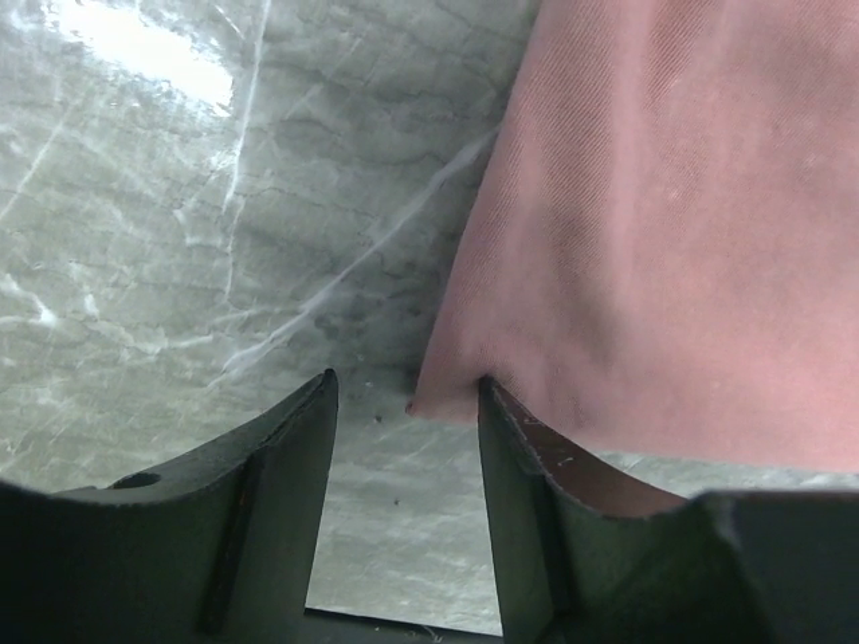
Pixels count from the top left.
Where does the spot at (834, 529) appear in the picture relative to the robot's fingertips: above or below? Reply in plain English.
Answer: The spot at (834, 529) appears below the robot's fingertips in the picture.
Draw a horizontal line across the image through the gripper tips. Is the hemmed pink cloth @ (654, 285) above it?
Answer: Yes.
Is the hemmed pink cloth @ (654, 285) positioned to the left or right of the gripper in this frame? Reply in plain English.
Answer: Easy: right.
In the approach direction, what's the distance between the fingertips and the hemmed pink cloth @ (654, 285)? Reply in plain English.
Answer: Roughly 1.9 cm.
